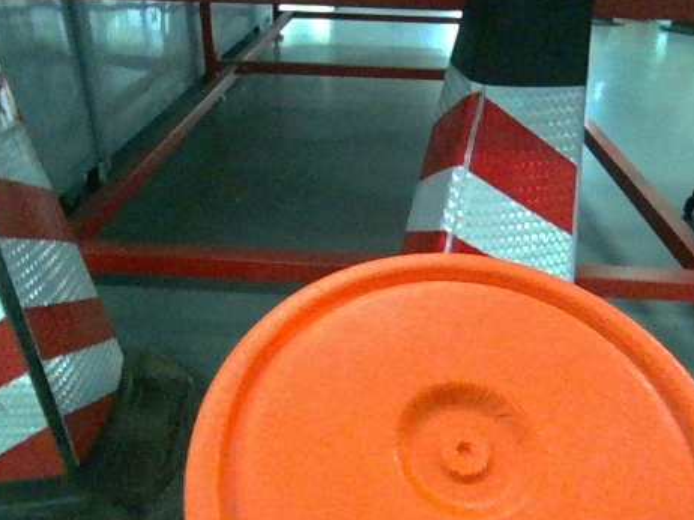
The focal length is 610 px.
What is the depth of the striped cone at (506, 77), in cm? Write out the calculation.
True span ~ 12.6 cm
Edge pixels: (449, 68), (585, 91)
Span in pixels = sqrt((585 - 449)**2 + (91 - 68)**2) = 138 px
Depth = focal length * true span / span in pixels = 610 * 12.6 / 138 = 55.7 cm
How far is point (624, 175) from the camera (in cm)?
135.7
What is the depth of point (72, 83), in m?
1.280
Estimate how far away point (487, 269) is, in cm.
6.9
